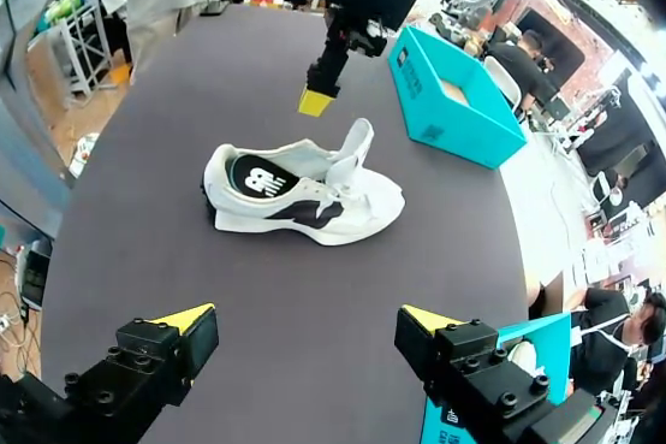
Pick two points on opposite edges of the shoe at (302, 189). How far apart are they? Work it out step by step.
Actual span ≈ 13.0 cm
Endpoints: (294, 143), (311, 237)
Span in the image = √((311 - 294)² + (237 - 143)²) = 96 px
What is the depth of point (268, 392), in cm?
27.0
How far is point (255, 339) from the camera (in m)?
0.30
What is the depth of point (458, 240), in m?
0.43
